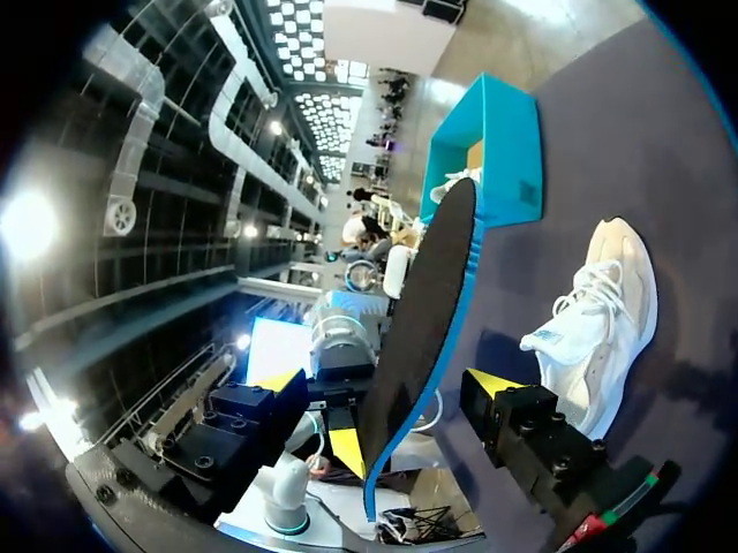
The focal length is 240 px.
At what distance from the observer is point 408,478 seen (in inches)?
90.39

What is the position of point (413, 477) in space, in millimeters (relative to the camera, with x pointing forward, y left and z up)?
(2314, -352, -2439)

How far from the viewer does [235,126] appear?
14.801 feet

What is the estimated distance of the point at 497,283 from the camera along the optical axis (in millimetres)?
503

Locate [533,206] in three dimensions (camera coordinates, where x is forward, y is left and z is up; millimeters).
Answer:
(365, -268, 139)

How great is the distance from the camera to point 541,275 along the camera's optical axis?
366mm

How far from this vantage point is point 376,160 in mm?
6887

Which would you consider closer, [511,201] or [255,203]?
[511,201]

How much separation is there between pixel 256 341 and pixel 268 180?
6709 mm

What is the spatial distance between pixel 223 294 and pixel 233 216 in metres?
2.254

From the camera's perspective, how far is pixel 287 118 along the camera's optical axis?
648.7 centimetres

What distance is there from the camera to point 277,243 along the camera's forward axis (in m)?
7.650

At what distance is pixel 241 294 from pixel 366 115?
6.737 m

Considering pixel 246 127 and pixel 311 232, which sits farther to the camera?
pixel 311 232

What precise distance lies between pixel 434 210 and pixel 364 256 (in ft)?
9.585

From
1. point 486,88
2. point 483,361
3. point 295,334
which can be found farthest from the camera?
point 295,334

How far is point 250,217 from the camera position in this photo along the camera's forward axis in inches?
255.18
